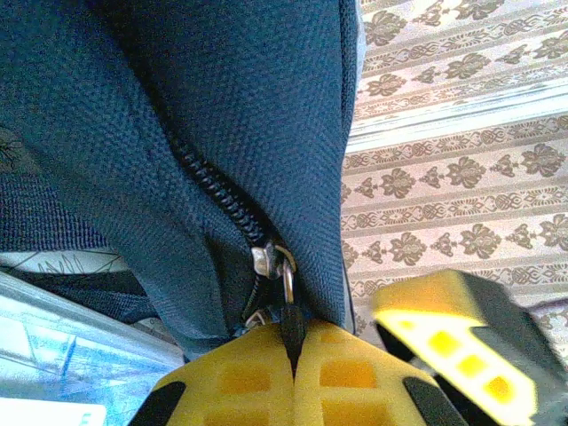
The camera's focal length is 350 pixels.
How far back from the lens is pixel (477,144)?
0.702 m
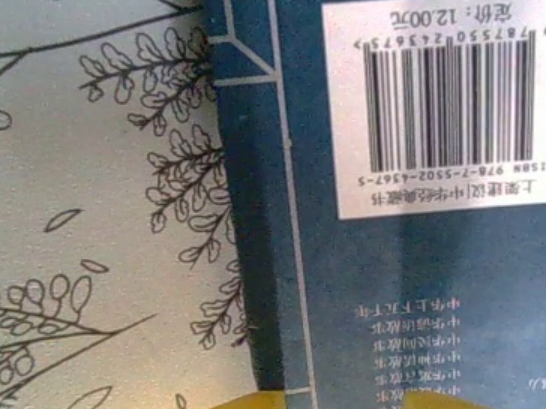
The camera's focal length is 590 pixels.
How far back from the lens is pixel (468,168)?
0.079 m
